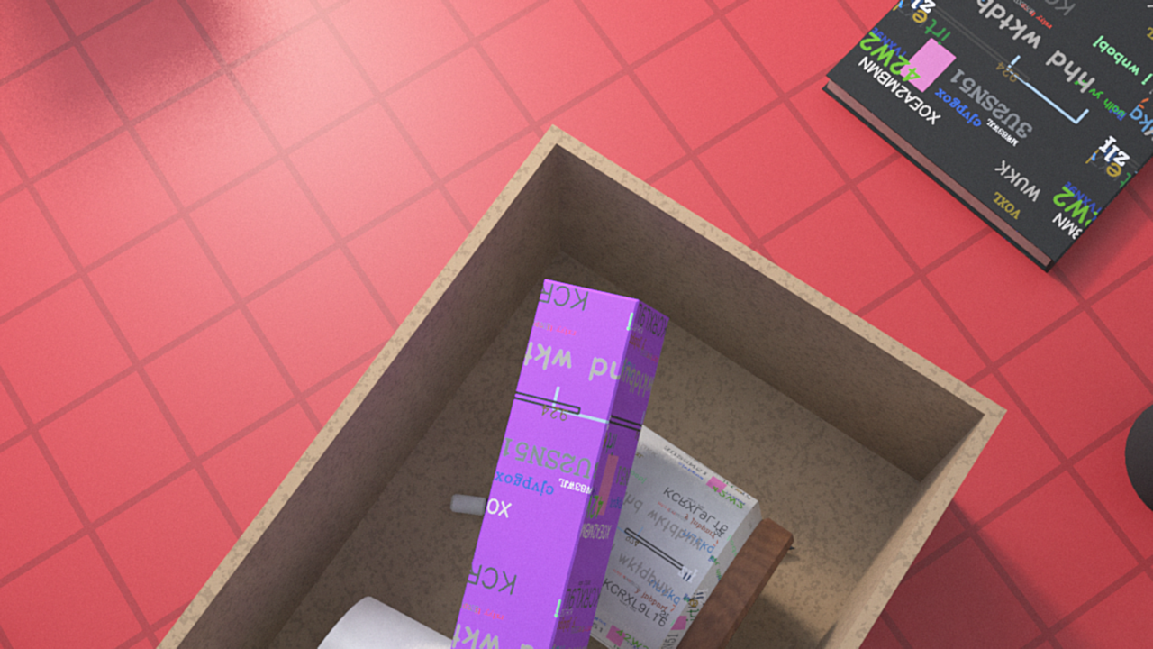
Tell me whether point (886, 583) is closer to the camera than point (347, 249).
yes
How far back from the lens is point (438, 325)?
612 mm
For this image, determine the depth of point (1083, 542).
683 mm
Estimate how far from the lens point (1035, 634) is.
671 mm
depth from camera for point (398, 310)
716 mm
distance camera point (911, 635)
671 mm
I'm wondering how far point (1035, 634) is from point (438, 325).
284 mm
